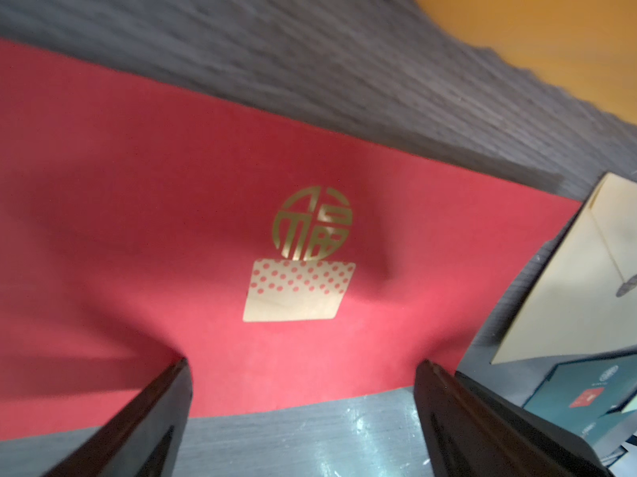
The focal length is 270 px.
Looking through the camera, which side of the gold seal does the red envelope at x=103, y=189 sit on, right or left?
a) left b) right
a

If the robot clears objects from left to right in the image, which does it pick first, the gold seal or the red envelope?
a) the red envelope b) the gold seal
a

